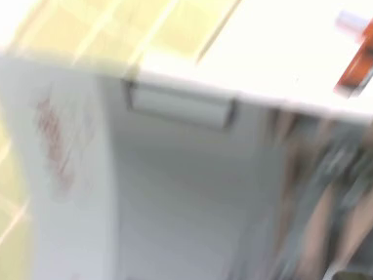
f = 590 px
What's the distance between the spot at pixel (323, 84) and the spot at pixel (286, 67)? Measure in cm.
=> 2.7 cm.
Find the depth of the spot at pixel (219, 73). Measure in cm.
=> 41.4 cm.
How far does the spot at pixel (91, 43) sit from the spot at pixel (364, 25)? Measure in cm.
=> 19.7 cm.
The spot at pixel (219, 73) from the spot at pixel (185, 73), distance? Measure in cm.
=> 2.8 cm.
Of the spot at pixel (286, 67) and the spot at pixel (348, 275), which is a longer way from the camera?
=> The spot at pixel (286, 67).
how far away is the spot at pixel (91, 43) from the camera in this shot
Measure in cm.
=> 45.8 cm.
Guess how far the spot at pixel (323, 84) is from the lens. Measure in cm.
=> 39.3 cm.
